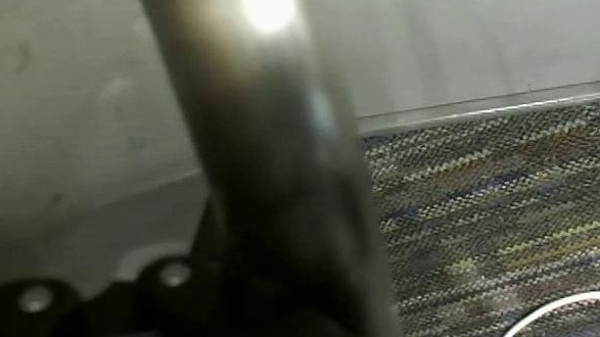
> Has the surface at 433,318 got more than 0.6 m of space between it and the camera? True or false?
True
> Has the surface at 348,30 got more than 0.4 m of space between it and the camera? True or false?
True
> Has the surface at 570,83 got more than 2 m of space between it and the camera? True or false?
False
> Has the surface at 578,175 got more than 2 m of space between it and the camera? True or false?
False
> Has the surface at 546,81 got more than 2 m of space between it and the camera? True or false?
False
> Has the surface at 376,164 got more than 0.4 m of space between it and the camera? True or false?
True
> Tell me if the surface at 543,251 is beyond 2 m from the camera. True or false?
False
